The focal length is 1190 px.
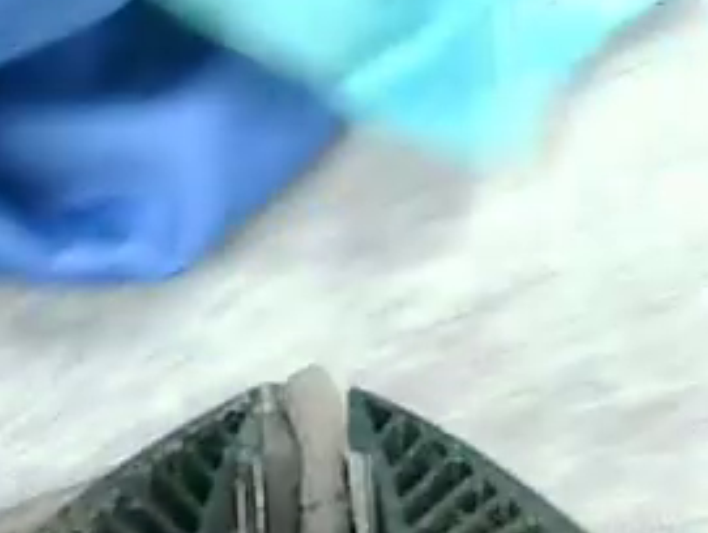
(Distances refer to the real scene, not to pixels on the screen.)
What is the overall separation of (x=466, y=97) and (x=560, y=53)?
0.033 meters

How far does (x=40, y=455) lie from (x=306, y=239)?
0.195 ft

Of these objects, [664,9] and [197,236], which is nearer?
[197,236]

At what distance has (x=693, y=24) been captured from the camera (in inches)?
9.23

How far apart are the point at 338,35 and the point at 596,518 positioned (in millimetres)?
121

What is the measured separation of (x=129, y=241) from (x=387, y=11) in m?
0.052

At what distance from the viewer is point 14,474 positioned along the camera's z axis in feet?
0.677

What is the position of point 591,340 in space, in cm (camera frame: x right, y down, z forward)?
(4.7, 1.5, 23.7)

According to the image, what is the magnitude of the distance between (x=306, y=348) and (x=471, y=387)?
3.4 centimetres

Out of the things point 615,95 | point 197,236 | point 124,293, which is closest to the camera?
point 197,236

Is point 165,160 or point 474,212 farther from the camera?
point 474,212

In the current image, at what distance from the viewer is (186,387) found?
21.3cm

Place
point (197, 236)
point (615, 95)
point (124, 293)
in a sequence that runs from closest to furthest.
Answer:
1. point (197, 236)
2. point (124, 293)
3. point (615, 95)

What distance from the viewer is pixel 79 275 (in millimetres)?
176

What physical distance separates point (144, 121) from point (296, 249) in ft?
0.150

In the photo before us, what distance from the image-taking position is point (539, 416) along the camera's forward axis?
235 millimetres

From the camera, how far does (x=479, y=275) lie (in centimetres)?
22.7

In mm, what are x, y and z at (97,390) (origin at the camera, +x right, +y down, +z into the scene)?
(-45, 22, 209)

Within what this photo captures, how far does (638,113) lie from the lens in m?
0.233

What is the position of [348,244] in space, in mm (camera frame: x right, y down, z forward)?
(-1, -4, 219)

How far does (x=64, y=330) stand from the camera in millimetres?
205

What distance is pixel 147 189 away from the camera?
18.4cm

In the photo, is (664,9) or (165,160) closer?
(165,160)
